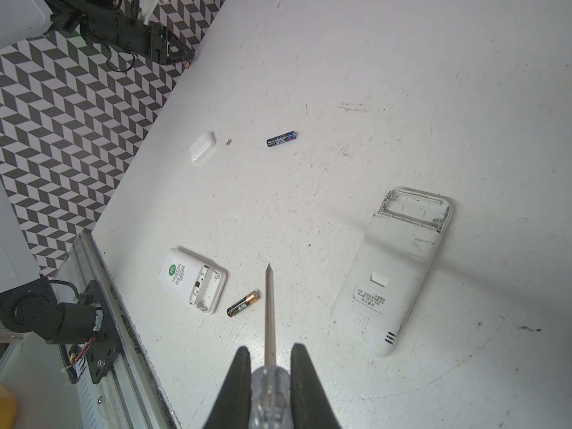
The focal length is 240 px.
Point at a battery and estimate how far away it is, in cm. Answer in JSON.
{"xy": [252, 297], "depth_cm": 26.9}
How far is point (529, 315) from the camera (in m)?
0.156
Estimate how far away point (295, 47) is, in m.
0.388
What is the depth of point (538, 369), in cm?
14.6
